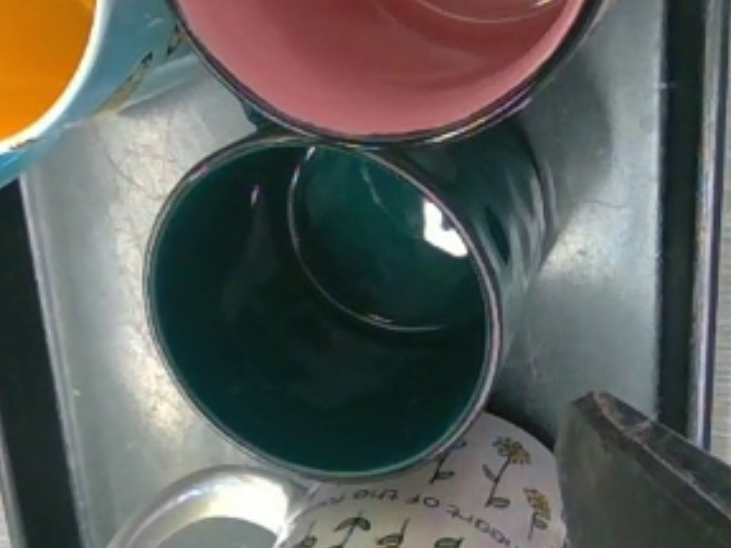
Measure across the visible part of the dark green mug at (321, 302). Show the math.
Actual size ≈ 9.1 cm
Endpoints: (148, 306), (521, 298)
Size in pixels = √((521 - 148)² + (306 - 298)²) = 373 px
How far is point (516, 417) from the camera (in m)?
0.344
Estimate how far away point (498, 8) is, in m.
0.293
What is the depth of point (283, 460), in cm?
27.5
